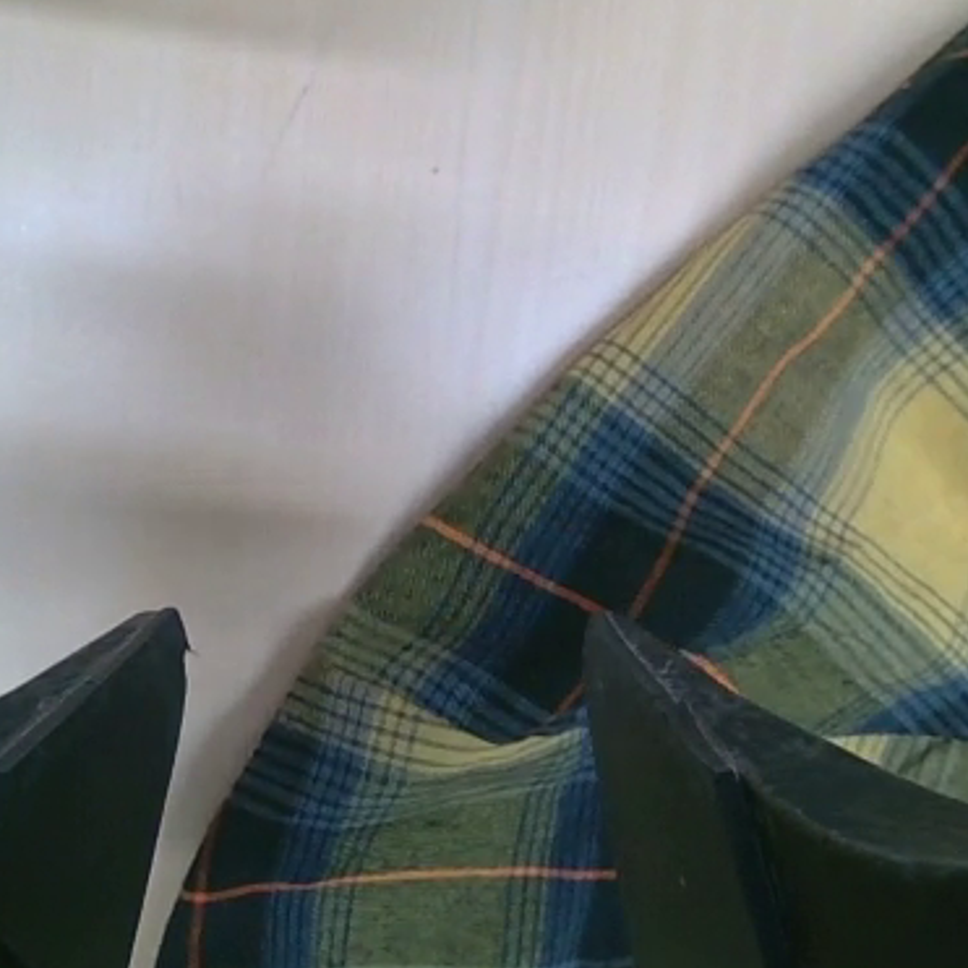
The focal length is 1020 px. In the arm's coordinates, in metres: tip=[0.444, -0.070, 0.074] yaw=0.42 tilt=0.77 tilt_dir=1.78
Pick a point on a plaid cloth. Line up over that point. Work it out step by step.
Plaid cloth: pixel (833, 481)
Spot straight below the gripper: (339, 570)
Error right in the picture ≈ 0.099 m
Error up in the picture ≈ 0.016 m
Picture right, in the arm's axes = (cos(yaw), sin(yaw)) = (cos(0.42), sin(0.42)) = (0.913, 0.408)
Picture up, in the arm's axes = (-sin(yaw), cos(yaw)) = (-0.408, 0.913)
Move = error right × picture right + error up × picture up = 0.099 × (0.913, 0.408) + 0.016 × (-0.408, 0.913) = (0.084, 0.055) m
Target = tip + move = (0.444, -0.070) + (0.084, 0.055) = (0.528, -0.015) m
Length of the move = √(0.084² + 0.055²) = 0.100 m
Lined up before the move (within 0.02 m)? 0.100 ≥ 0.02, so no
